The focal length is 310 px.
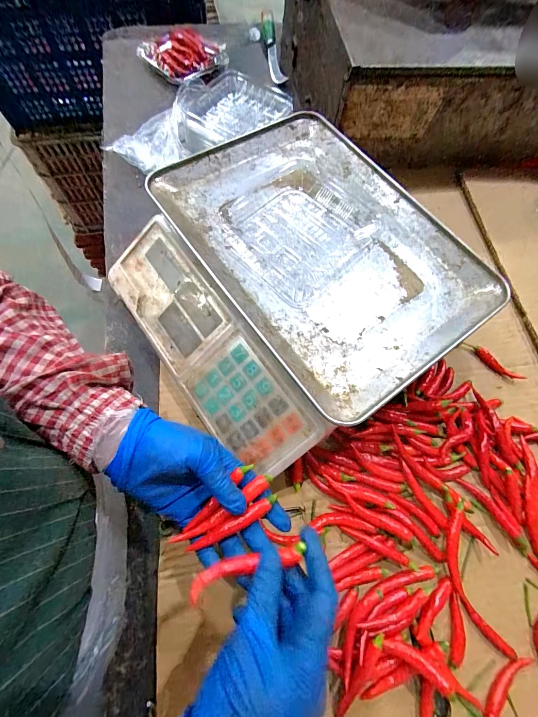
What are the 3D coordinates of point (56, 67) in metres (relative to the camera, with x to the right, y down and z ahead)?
(-0.510, -0.700, 0.742)

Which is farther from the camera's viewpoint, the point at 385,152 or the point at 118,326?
the point at 385,152

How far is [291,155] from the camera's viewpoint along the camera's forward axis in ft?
1.236

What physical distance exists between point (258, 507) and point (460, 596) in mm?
219

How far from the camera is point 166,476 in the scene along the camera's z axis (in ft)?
0.766

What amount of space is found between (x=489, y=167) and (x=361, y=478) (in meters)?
0.552

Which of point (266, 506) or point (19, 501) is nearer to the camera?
point (19, 501)

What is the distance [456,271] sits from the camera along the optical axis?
0.320m

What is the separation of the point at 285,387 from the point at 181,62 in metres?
0.663

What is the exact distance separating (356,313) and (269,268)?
0.098 m

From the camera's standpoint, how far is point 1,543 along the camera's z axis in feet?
0.525

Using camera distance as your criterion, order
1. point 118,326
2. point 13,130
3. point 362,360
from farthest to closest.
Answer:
point 13,130, point 118,326, point 362,360

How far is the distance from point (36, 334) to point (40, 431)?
77 millimetres

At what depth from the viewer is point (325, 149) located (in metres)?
0.370

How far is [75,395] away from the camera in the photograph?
0.230 metres

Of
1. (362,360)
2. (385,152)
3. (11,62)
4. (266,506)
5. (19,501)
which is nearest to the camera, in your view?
(19,501)

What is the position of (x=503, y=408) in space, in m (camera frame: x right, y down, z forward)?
(0.285, 0.060, 0.375)

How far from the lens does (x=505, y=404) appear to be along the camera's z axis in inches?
14.80

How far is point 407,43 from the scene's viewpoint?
0.388 m

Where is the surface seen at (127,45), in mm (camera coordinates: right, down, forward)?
(-285, -630, 622)

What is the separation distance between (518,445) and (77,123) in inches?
47.75

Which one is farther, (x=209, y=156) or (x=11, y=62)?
(x=11, y=62)

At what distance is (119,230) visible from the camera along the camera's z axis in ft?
1.507
